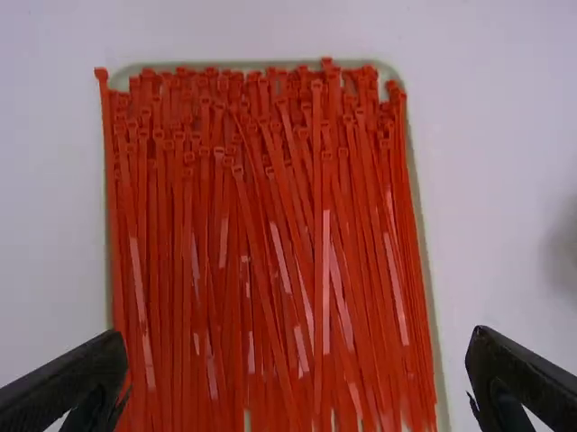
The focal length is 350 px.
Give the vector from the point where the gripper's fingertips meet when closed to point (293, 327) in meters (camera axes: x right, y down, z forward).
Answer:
(-0.003, 0.052, 0.187)

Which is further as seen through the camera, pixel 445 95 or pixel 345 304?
pixel 445 95

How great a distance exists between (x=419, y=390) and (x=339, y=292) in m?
0.105

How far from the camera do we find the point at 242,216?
0.946 feet

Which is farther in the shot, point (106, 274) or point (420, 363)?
point (420, 363)

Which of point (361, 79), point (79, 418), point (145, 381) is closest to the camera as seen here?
point (79, 418)

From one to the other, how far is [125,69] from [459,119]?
305 millimetres

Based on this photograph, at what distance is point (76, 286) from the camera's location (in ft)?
0.895

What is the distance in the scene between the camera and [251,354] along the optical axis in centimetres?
27.6

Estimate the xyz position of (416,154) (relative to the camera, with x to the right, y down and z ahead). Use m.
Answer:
(0.112, -0.060, 0.325)

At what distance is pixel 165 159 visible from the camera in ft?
0.940

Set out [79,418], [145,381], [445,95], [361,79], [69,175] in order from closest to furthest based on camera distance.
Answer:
[79,418] < [145,381] < [69,175] < [361,79] < [445,95]

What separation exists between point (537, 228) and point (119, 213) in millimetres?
371

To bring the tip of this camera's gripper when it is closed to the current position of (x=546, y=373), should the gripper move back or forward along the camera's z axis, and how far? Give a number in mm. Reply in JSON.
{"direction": "back", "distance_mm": 28}

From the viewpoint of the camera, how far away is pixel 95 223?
280 mm

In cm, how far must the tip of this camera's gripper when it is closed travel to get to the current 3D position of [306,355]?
20.0

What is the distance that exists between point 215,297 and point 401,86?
0.248m

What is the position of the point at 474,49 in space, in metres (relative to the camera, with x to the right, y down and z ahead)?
(0.178, -0.170, 0.348)

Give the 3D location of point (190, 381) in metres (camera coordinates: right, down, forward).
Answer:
(-0.081, 0.124, 0.267)

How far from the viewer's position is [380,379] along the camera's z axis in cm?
28.5

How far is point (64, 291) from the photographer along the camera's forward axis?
272 millimetres

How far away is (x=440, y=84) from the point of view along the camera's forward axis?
33.8cm

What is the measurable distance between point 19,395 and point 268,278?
227mm

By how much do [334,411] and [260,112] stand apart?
0.837 ft

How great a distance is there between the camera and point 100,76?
285 mm

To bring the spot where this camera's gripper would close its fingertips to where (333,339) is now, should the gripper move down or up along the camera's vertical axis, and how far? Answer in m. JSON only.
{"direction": "down", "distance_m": 0.063}

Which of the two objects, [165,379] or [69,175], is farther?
[69,175]
